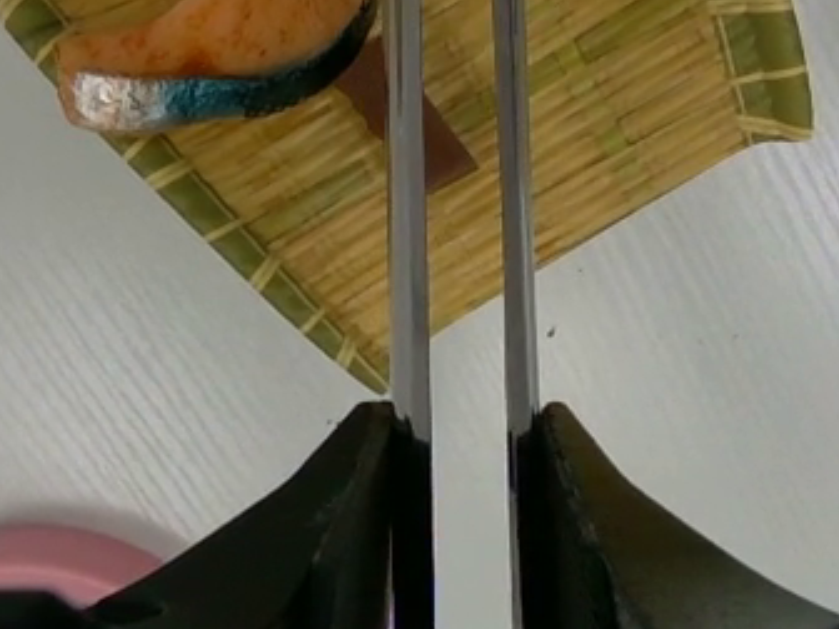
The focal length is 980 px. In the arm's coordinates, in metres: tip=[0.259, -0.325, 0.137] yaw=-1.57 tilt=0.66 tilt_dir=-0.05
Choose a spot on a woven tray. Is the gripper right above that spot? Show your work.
Woven tray: pixel (662, 38)
Where the gripper would land: (453, 297)
Error right in the image ≈ 0.050 m
Error up in the image ≈ 0.062 m
Image right, in the arm's axes = (cos(yaw), sin(yaw)) = (cos(-1.57), sin(-1.57)) = (0.001, -1.000)
Image up, in the arm's axes = (-sin(yaw), cos(yaw)) = (1.000, 0.001)
Move = error right * image right + error up * image up = 0.050 * (0.001, -1.000) + 0.062 * (1.000, 0.001) = (0.062, -0.050) m
Goal = tip + move = (0.259, -0.325) + (0.062, -0.050) = (0.321, -0.375) m
Length of the move = sqrt(0.062^2 + (-0.050)^2) = 0.080 m
Lined up (within 0.02 m)? 0.080 >= 0.02, so no
